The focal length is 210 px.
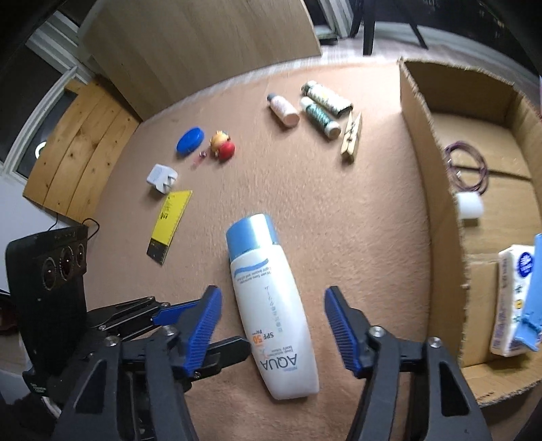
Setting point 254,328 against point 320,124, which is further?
point 320,124

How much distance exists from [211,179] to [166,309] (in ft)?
0.511

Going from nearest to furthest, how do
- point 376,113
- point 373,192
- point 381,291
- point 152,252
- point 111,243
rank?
point 381,291 < point 373,192 < point 376,113 < point 152,252 < point 111,243

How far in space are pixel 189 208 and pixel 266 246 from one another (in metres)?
0.135

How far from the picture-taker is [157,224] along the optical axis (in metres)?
0.255

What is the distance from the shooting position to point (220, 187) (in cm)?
22.5

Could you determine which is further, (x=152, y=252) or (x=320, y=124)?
(x=152, y=252)

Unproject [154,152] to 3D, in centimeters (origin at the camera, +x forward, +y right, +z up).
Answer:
(34.8, -23.6, 16.6)

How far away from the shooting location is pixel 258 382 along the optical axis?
14.0 cm

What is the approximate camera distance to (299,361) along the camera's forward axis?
0.117 metres

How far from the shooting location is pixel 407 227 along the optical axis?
0.439 ft

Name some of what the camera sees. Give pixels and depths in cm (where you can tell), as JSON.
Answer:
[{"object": "table", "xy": [339, 210], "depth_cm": 16.1}, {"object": "white roll", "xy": [469, 205]}, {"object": "coiled purple cable", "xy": [467, 166]}, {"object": "tissue pack", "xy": [515, 302]}]

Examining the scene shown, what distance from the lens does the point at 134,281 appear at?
245 mm

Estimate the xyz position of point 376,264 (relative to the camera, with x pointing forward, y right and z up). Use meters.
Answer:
(0.136, 0.075, -0.021)

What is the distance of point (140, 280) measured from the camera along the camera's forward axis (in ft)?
0.786

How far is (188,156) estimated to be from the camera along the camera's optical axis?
0.916ft

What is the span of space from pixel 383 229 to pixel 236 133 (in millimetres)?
211

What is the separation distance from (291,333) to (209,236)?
0.130 metres
